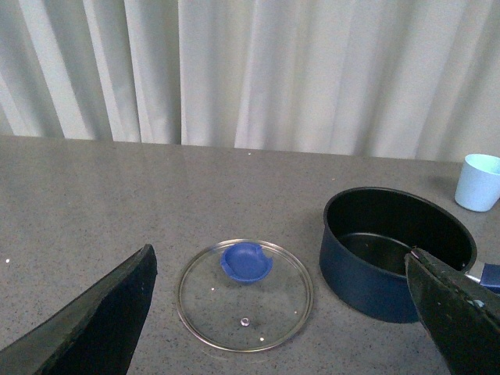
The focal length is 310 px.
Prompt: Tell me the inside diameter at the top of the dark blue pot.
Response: ~6.0 inches

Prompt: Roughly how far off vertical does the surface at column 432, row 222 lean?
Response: ~0°

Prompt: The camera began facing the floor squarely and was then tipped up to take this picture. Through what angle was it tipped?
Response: ~59°

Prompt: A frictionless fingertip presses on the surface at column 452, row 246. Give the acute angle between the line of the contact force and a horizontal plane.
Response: ~6°

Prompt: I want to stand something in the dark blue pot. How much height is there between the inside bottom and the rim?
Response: ~3.3 inches

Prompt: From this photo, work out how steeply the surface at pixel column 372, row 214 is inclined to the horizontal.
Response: ~87°

